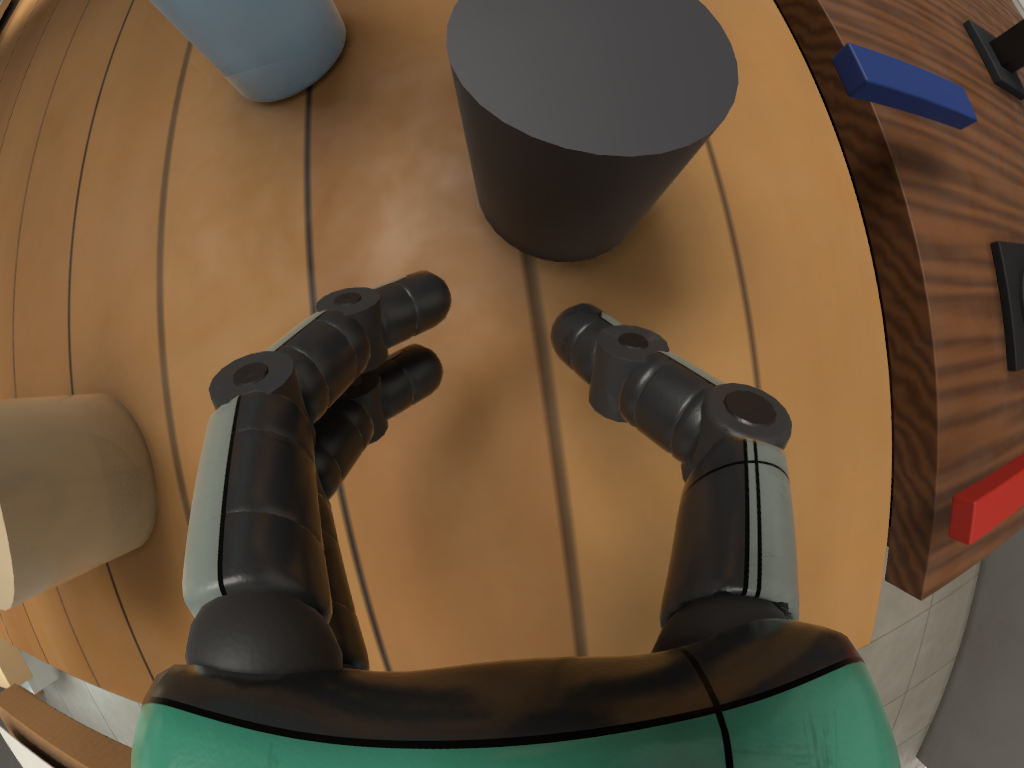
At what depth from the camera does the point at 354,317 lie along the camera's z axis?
0.309 feet

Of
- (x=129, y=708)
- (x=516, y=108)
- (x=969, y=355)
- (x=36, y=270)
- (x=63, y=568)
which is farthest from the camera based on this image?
(x=129, y=708)

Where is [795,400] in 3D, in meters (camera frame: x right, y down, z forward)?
(0.126, 0.007, 0.171)

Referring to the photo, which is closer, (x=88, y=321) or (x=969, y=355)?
(x=88, y=321)

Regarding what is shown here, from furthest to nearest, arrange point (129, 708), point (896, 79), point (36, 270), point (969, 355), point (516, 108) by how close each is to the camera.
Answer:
point (129, 708), point (969, 355), point (36, 270), point (896, 79), point (516, 108)

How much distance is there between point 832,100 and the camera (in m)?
0.245

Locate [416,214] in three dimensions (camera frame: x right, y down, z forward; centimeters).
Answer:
(-3.9, -6.9, 17.0)

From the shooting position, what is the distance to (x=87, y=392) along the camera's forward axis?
17.2 cm

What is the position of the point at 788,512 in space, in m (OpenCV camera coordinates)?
(0.046, 0.021, 0.063)

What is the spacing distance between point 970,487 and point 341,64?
16.61 inches

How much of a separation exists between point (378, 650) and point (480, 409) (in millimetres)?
123

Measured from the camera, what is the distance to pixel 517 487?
172mm

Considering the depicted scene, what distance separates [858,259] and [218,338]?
308mm

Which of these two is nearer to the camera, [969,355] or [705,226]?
[705,226]

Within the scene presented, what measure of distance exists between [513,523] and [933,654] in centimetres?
222.6

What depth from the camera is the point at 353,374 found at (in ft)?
0.304

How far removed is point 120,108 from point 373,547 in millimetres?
314

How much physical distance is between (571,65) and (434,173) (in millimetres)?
102

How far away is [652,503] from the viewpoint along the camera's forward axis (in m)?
0.172

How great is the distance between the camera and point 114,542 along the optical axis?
14.3 centimetres

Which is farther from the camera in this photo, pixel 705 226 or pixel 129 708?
pixel 129 708

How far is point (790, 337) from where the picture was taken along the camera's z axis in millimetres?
170

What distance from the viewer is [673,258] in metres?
0.170
